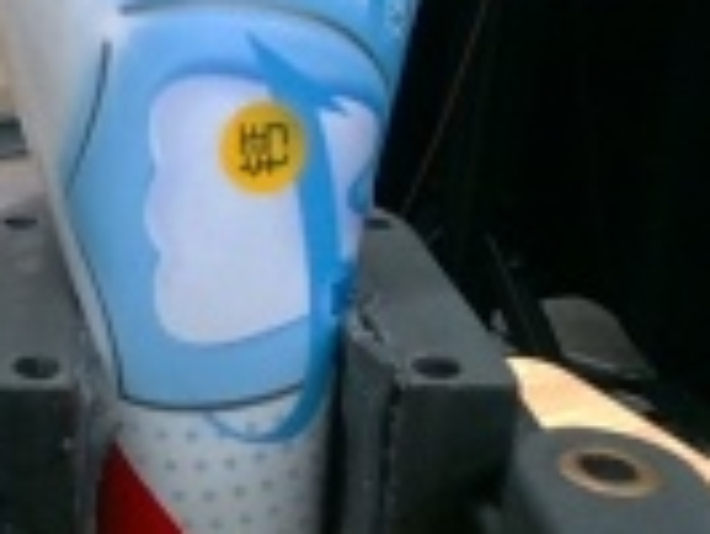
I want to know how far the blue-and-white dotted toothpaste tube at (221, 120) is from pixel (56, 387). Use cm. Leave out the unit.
2.2
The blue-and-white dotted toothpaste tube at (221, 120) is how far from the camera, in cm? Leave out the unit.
8.1
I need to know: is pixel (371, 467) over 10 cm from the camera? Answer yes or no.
no
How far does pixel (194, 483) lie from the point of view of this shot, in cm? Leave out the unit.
8.5
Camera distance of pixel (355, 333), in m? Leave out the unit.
0.086
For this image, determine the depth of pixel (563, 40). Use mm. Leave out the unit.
1650
